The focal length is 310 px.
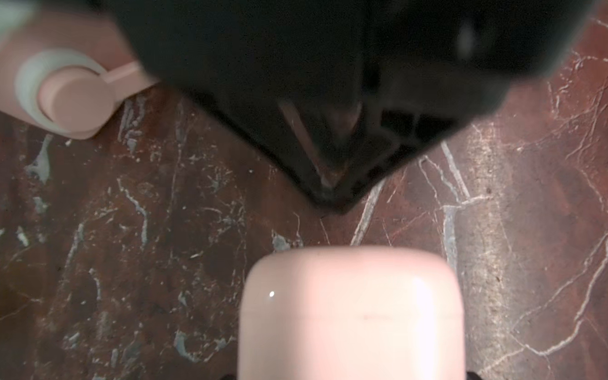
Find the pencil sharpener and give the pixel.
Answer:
(350,318)

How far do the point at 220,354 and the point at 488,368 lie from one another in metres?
0.123

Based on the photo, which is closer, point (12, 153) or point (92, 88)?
point (92, 88)

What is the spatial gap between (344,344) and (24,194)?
0.200 m

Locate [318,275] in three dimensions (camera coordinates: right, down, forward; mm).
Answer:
(4, 20, 75)

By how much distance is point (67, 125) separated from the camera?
0.160 meters

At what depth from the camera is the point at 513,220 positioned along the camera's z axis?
132mm

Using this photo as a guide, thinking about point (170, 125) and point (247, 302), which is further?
point (170, 125)

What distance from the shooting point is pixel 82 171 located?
0.609 ft

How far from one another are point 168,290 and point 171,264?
0.038 ft

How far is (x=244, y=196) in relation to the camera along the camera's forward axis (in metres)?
0.163

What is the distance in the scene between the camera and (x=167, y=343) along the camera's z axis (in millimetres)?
155

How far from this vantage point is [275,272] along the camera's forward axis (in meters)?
0.078

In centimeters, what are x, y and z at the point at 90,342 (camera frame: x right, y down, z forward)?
(-10.3, 7.1, 16.3)

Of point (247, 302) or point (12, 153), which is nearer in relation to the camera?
point (247, 302)

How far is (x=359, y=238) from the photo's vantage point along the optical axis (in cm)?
14.6

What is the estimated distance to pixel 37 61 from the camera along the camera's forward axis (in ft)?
0.481

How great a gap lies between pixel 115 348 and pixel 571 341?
0.212 metres
